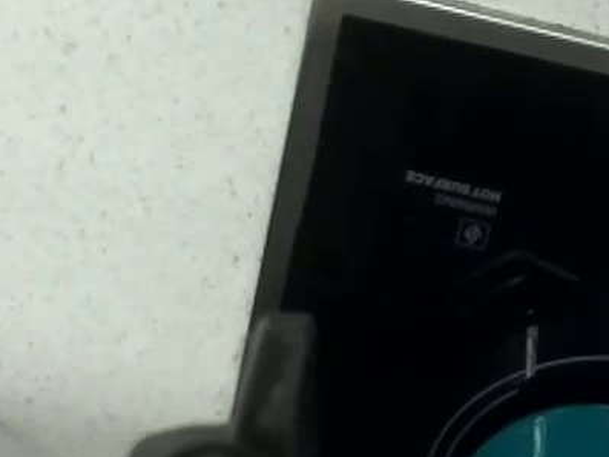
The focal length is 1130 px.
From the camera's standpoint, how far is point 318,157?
0.390m

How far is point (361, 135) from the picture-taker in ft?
1.257

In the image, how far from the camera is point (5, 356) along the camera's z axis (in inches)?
18.07

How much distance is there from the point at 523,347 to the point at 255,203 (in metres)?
0.112

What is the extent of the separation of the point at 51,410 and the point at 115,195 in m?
0.106

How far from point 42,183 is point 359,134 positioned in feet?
0.394

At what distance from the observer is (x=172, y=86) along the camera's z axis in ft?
1.284

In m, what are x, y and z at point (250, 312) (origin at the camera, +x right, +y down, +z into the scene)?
(-0.020, 0.032, 0.431)

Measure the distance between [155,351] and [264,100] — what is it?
0.118m

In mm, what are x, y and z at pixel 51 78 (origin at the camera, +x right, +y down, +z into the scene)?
(-87, -52, 397)

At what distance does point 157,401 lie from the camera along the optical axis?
458 millimetres

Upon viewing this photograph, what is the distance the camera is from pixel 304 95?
38.0cm

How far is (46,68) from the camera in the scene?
1.298 feet

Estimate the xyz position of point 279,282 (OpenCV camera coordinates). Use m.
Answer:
(-0.009, 0.020, 0.417)

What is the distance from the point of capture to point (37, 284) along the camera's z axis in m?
0.440

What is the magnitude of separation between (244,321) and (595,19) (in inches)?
6.84

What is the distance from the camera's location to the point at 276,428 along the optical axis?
0.418 feet
